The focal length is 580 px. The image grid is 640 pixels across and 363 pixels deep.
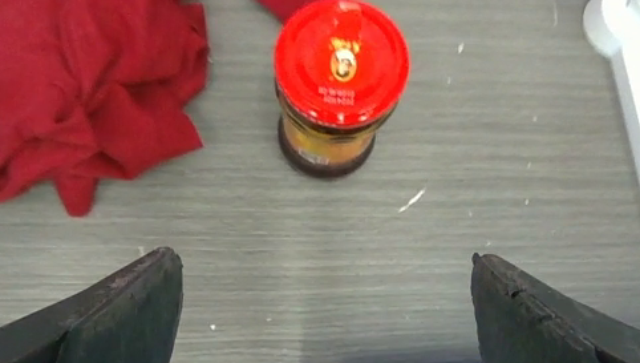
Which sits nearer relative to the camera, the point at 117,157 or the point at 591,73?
the point at 117,157

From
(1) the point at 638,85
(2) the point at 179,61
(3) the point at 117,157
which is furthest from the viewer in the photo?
(1) the point at 638,85

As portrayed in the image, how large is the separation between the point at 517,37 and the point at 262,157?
0.21 meters

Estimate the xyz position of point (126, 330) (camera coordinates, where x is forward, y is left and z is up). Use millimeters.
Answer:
(108, 36, -28)

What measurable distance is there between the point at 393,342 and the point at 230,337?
0.11m

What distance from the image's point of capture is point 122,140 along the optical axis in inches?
14.10

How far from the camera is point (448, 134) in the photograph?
1.362 ft

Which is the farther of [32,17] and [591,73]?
[591,73]

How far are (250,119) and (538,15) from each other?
23.6 centimetres

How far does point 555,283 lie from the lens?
39.5 cm

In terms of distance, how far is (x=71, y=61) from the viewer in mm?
350

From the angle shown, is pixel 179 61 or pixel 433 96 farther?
pixel 433 96

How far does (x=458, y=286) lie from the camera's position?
15.41 inches

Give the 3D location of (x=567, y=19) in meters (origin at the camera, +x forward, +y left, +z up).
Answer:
(0.441, -0.192, 0.125)

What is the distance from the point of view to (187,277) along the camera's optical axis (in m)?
0.38

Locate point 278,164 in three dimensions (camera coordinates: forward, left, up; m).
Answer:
(0.403, 0.029, 0.012)

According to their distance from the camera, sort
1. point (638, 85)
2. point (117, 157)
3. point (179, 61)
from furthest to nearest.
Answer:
point (638, 85), point (179, 61), point (117, 157)

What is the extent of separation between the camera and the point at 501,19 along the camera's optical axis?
438 millimetres

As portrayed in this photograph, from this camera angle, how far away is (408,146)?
411mm

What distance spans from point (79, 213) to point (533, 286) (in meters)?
0.34

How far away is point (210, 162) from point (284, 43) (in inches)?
5.78

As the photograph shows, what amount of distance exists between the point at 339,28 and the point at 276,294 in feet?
0.61

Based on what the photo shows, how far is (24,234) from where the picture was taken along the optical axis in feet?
1.26
